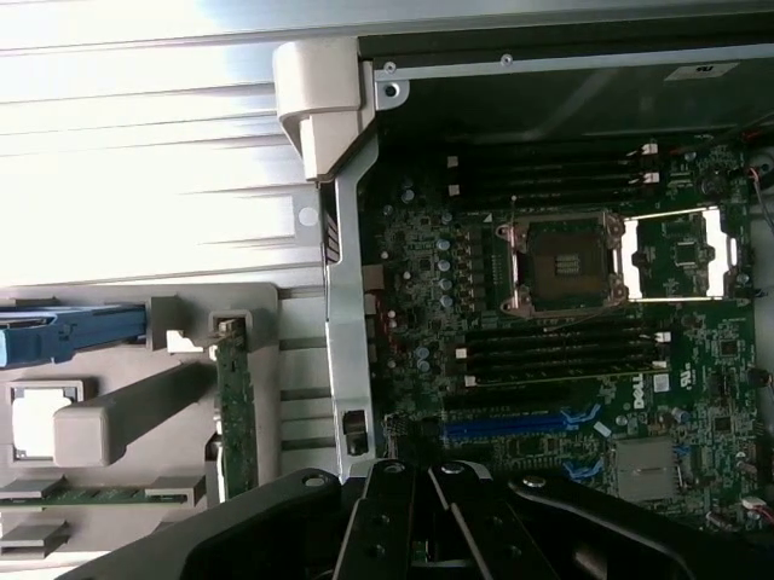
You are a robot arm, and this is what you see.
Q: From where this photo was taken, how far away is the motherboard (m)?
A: 0.351 m
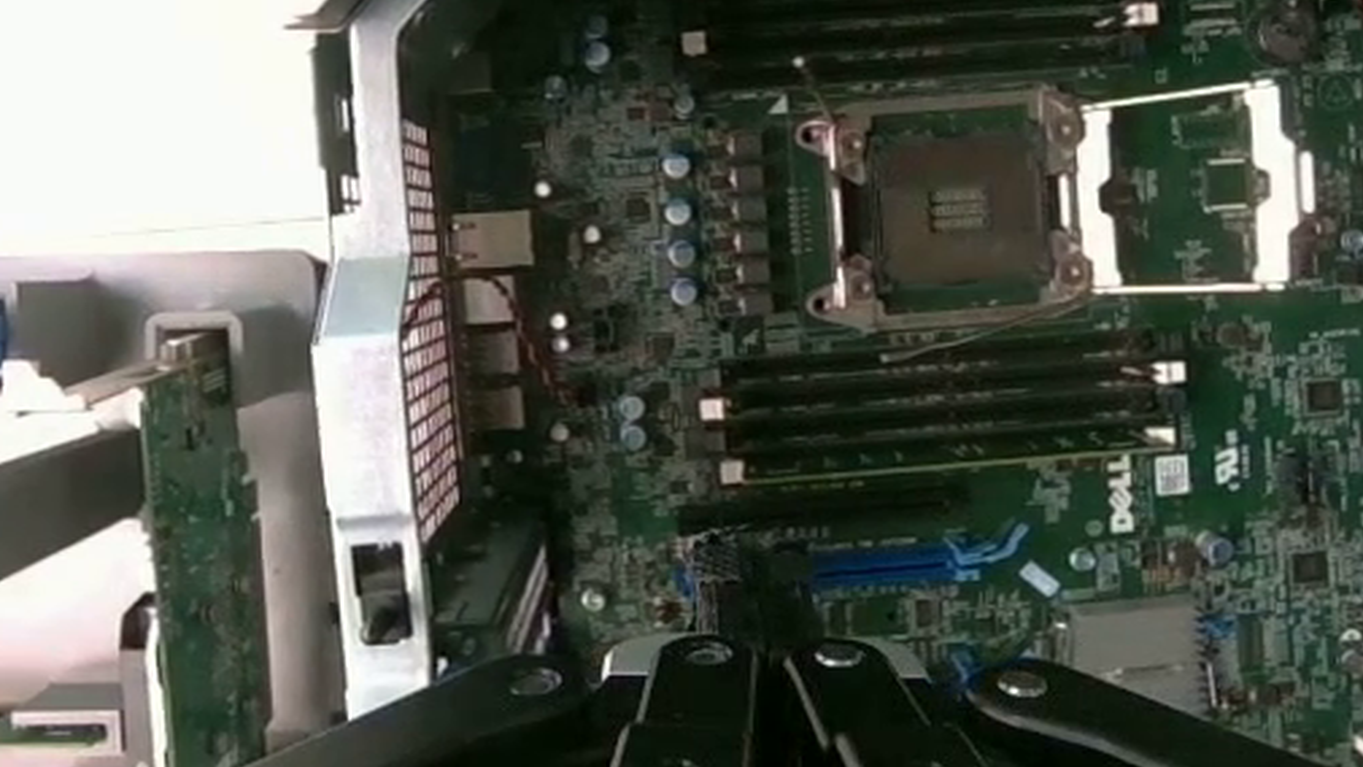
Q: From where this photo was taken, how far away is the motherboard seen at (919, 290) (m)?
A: 0.351 m
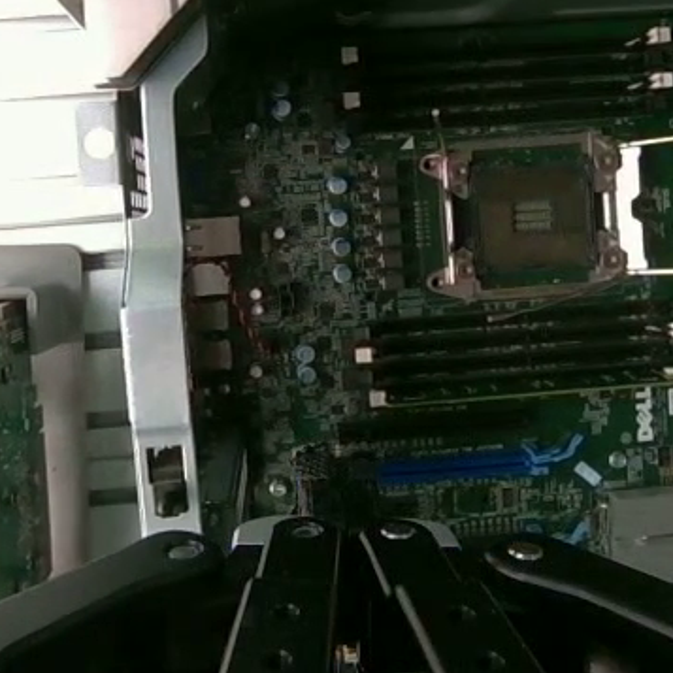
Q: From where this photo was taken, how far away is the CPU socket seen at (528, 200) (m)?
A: 0.350 m
